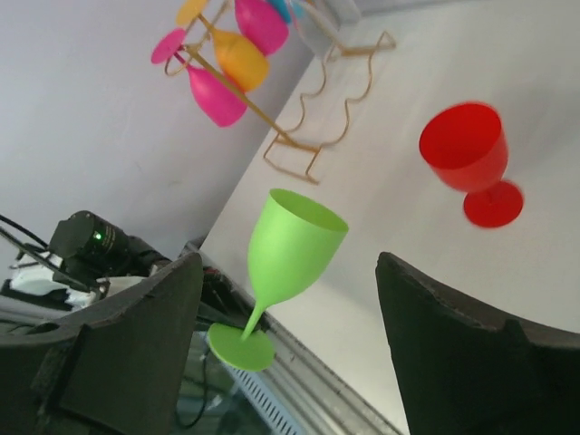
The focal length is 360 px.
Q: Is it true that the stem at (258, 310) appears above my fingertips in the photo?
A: no
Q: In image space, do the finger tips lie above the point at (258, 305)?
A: yes
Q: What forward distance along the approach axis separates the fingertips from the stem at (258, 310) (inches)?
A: 2.7 inches
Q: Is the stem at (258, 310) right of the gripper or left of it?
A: left
